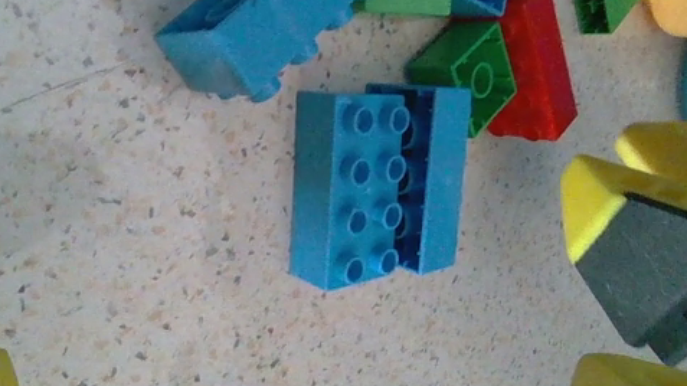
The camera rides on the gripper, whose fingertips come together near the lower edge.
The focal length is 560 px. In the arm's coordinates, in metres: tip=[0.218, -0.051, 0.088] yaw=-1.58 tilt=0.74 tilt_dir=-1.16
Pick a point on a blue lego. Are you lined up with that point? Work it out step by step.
Blue lego: at (378, 186)
Going straight down, the gripper lands at: (109, 255)
Gap right in the picture ≈ 0.083 m
Gap up in the picture ≈ 0.012 m
Picture right, in the arm's axes = (cos(yaw), sin(yaw)) = (cos(-1.58), sin(-1.58)) = (-0.009, -1.000)
Picture up, in the arm's axes = (-sin(yaw), cos(yaw)) = (1.000, -0.009)
Move = gap right * picture right + gap up * picture up = 0.083 * (-0.009, -1.000) + 0.012 * (1.000, -0.009) = (0.011, -0.083) m
Target = tip + move = (0.218, -0.051) + (0.011, -0.083) = (0.229, -0.134) m
Distance to move = sqrt(0.011^2 + (-0.083)^2) = 0.084 m
Lined up (within 0.02 m)? 0.084 >= 0.02, so no
